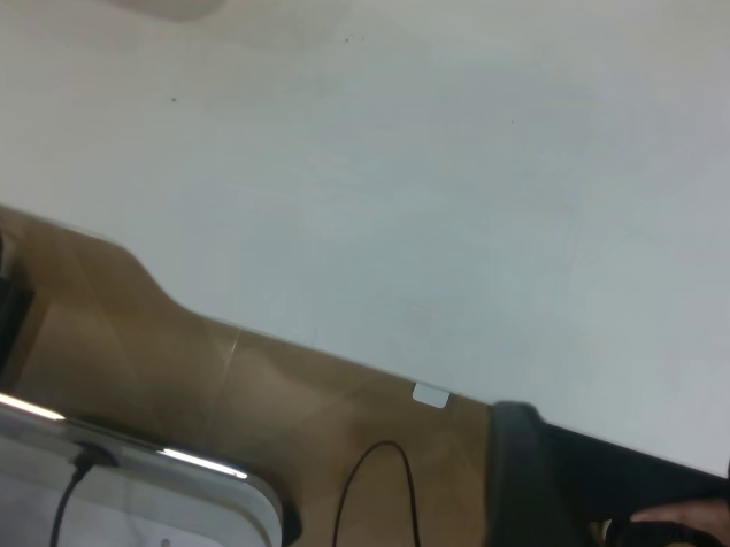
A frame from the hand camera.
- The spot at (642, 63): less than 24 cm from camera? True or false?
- False
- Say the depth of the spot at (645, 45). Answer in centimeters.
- 42.2 cm
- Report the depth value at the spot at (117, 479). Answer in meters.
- 0.823 m
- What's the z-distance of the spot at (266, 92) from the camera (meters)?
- 0.400 m
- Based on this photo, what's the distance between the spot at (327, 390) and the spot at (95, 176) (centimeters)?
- 71.3 cm
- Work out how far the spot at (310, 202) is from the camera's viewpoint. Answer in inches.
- 15.4 in
